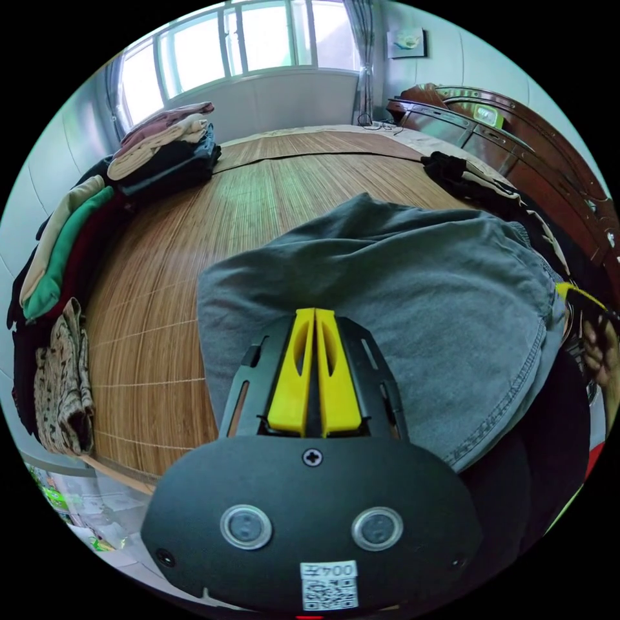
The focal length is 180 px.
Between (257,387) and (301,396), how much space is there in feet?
0.063

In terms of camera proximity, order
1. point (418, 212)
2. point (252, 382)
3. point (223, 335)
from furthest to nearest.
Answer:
1. point (418, 212)
2. point (223, 335)
3. point (252, 382)

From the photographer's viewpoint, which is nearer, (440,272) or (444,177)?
(440,272)

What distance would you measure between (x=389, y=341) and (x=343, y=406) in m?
0.103

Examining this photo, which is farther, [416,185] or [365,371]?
[416,185]

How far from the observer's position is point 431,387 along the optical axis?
0.129 m

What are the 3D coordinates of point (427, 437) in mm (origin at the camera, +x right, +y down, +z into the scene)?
(91, 95, 108)

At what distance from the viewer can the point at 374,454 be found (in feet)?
0.150

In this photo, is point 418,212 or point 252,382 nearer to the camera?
point 252,382

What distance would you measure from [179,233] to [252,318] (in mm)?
304

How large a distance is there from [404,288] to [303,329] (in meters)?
0.129

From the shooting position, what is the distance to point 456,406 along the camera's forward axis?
0.380 ft

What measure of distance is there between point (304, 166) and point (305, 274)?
453 mm

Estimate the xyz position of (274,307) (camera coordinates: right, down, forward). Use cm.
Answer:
(-3.6, -0.9, 16.9)

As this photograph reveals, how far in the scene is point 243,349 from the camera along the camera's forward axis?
15.0cm

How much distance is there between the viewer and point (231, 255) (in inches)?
9.50

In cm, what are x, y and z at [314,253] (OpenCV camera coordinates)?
(0.2, -6.4, 17.9)

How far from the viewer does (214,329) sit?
157mm

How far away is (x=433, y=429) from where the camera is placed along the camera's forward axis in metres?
0.111

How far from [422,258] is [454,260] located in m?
0.061

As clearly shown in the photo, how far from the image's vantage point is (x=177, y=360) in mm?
167

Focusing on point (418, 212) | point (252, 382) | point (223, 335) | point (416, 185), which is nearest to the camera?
point (252, 382)

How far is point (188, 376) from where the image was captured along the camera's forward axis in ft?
0.523
